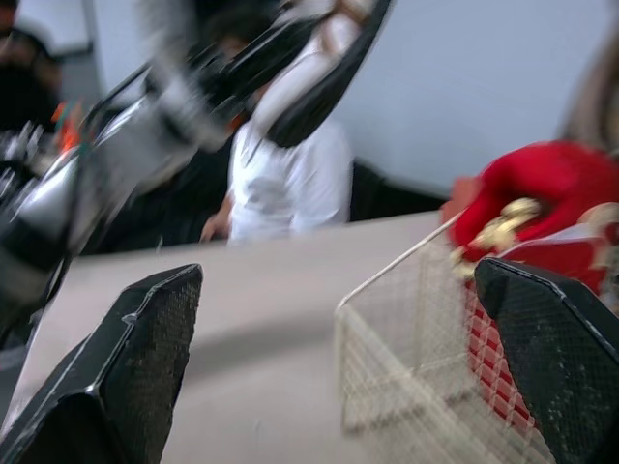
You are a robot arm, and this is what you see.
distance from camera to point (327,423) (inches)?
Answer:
11.4 inches.
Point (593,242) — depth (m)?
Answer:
0.172 meters.
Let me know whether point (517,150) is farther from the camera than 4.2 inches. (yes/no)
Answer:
Yes.
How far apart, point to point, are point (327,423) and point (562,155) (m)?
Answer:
0.241 meters.
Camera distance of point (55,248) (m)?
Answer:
0.262 meters.
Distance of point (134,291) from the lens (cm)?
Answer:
7.4 centimeters.
